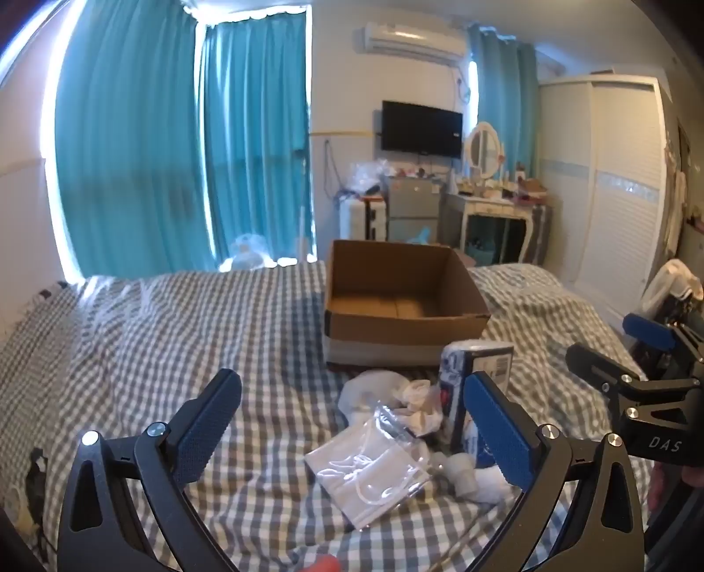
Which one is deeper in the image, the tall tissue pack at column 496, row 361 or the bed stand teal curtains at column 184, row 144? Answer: the bed stand teal curtains
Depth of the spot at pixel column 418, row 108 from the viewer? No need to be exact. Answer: roughly 68 in
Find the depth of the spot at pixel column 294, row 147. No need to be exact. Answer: roughly 76 in
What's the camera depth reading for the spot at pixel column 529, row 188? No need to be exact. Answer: roughly 73 in
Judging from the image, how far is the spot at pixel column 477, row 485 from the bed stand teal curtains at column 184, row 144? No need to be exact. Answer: roughly 87 in
